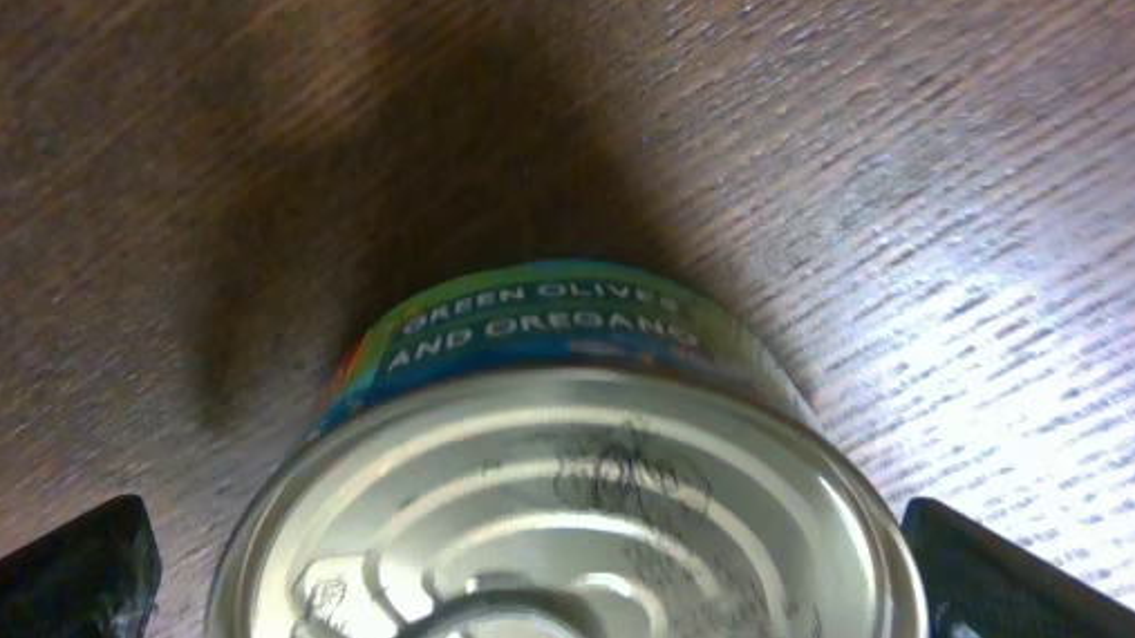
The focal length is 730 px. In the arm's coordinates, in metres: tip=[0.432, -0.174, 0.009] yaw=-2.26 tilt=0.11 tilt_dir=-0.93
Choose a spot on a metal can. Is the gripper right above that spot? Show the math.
Metal can: pixel (587, 460)
Spot straight below the gripper: (526, 535)
Gap right in the picture ≈ 0.005 m
Gap up in the picture ≈ 0.024 m
Picture right, in the arm's axes = (cos(yaw), sin(yaw)) = (cos(-2.26), sin(-2.26)) = (-0.636, -0.772)
Picture up, in the arm's axes = (-sin(yaw), cos(yaw)) = (0.772, -0.636)
Move = gap right × picture right + gap up × picture up = 0.005 × (-0.636, -0.772) + 0.024 × (0.772, -0.636) = (0.015, -0.019) m
New position = tip + move = (0.432, -0.174) + (0.015, -0.019) = (0.447, -0.193) m
Length of the move = √(0.015² + (-0.019)²) = 0.024 m
Lined up (within 0.02 m)? 0.024 ≥ 0.02, so no
